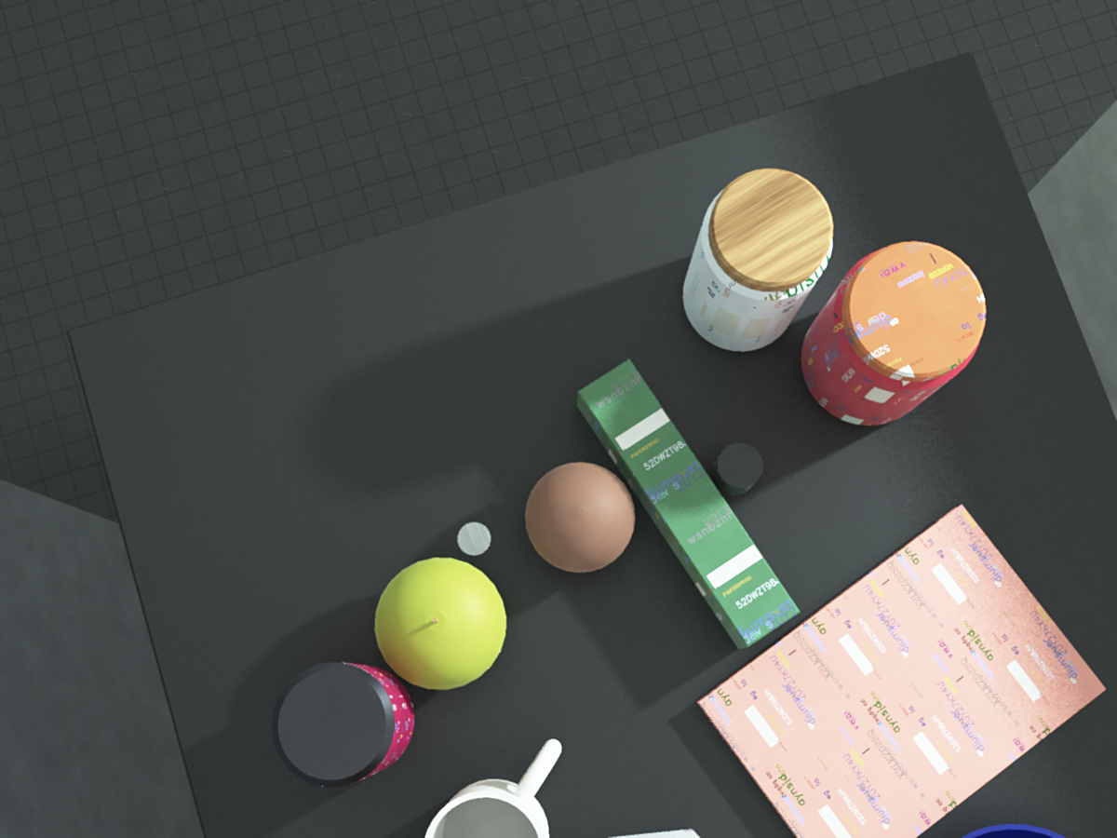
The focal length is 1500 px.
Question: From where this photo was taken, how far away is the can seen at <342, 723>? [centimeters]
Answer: 80.3

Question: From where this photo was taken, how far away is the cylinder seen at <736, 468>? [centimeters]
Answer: 91.4

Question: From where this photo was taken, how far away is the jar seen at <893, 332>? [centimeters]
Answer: 82.2

